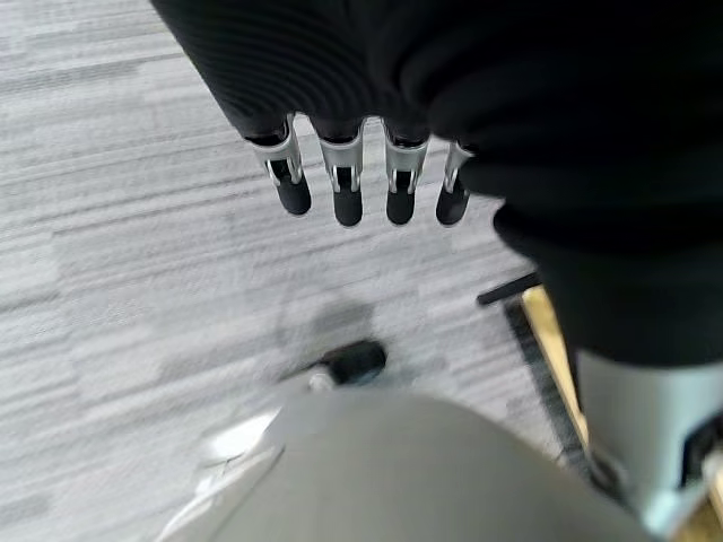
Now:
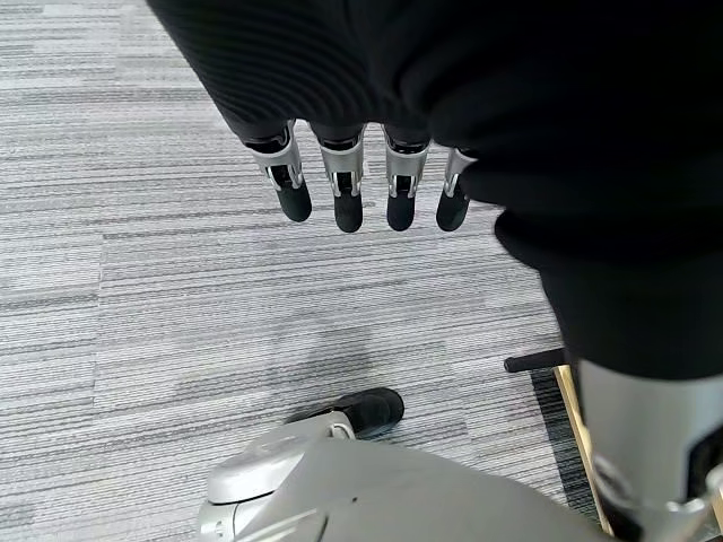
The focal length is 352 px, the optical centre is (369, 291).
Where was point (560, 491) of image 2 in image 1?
[537, 405]
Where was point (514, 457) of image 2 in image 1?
[492, 382]
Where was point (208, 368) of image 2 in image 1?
[188, 347]
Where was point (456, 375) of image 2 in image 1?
[432, 317]
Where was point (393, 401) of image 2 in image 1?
[375, 349]
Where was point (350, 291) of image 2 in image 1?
[318, 253]
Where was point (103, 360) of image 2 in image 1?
[81, 355]
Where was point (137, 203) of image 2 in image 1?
[79, 195]
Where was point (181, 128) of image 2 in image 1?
[110, 106]
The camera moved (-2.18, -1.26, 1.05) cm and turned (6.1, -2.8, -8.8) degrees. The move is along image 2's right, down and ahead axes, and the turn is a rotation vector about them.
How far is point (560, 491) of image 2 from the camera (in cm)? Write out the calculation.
Same point in image 1: (537, 405)
Lens distortion: small
With the camera's turn undone = (537, 405) rotated by (-6.1, 2.8, 8.8) degrees = (543, 479)
Parallax in x = 543 - 560 = -17 px
Pixels from centre = 543 - 369 = 174 px
Depth = (focal length * move right - pixels from centre * move ahead) / parallax = (352 * (-2.18) - 174 * 1.05) / (-17) = (-767.36 - 182.7) / (-17) = -950.06 / (-17) = 55.9 cm
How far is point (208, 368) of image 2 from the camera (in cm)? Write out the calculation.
Same point in image 1: (188, 347)
Lens distortion: small
With the camera's turn undone = (188, 347) rotated by (-6.1, 2.8, 8.8) degrees = (197, 357)
Parallax in x = 197 - 208 = -11 px
Pixels from centre = 197 - 369 = -172 px
Depth = (focal length * move right - pixels from centre * move ahead) / parallax = (352 * (-2.18) - (-172) * 1.05) / (-11) = (-767.36 - (-180.6)) / (-11) = -586.76 / (-11) = 53.3 cm
